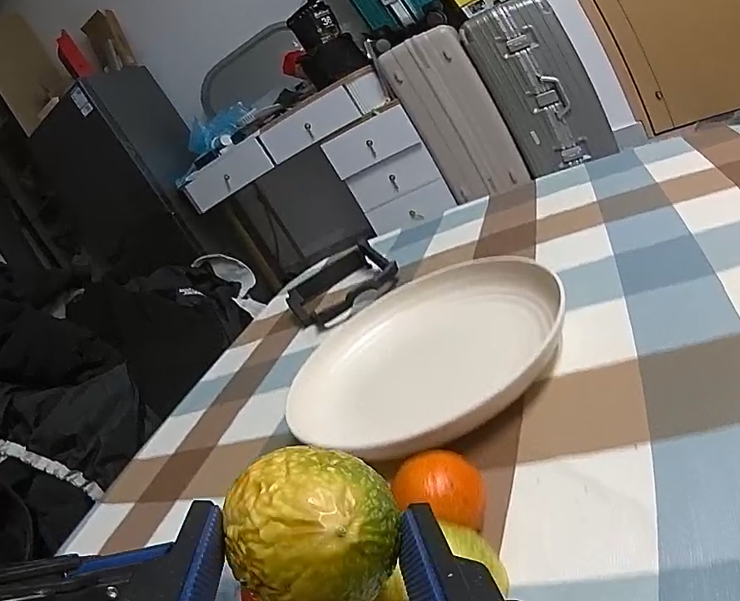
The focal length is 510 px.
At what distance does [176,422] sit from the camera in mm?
500

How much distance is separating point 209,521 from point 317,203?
2.48 m

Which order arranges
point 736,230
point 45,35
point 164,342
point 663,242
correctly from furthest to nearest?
point 45,35 → point 164,342 → point 663,242 → point 736,230

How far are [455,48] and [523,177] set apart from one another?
0.52 metres

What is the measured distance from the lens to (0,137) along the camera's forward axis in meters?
2.17

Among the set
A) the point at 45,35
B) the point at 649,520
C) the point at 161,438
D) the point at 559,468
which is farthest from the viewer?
the point at 45,35

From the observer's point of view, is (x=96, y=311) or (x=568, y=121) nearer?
(x=96, y=311)

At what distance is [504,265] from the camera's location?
1.206ft

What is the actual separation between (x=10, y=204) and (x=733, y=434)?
10.440 feet

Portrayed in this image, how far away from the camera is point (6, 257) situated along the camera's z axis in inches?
101.12

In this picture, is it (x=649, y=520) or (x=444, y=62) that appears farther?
(x=444, y=62)

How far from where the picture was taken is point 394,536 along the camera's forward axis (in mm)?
106

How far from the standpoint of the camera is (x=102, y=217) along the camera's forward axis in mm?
2214

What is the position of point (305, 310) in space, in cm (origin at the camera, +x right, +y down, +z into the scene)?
(-7.0, 1.1, 55.2)

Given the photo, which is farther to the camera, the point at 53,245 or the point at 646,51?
the point at 53,245

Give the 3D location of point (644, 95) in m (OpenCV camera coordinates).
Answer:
(1.242, -0.972, 1.939)

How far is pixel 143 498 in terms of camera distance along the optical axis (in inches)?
15.08

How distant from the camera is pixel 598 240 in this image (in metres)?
0.39

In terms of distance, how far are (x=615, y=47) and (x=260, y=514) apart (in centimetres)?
241.1

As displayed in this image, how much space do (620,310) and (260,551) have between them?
10.54 inches

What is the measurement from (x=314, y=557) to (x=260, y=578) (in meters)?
0.01

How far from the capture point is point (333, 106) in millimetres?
1827

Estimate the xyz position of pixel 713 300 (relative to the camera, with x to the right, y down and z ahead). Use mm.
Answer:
(200, -10, 248)
